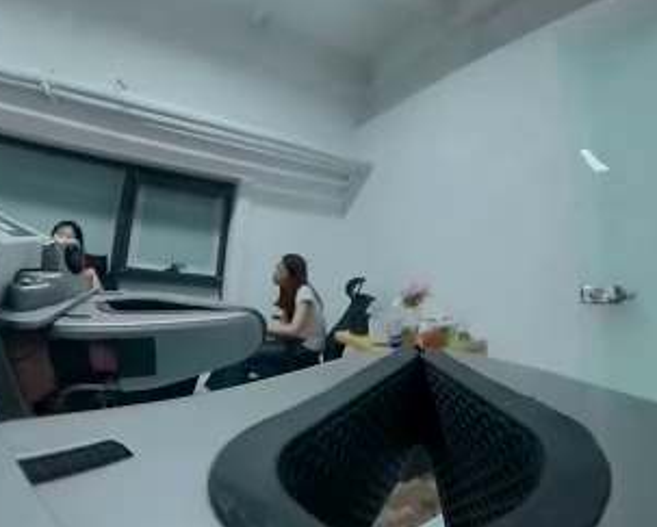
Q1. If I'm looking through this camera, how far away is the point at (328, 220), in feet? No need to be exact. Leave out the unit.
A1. 11

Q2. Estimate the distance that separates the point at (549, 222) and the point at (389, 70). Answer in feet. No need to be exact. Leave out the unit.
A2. 7

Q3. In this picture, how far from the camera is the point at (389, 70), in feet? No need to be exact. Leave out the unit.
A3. 9

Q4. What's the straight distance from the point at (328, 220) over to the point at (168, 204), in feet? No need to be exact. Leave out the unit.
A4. 5

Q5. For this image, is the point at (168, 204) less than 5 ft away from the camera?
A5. no

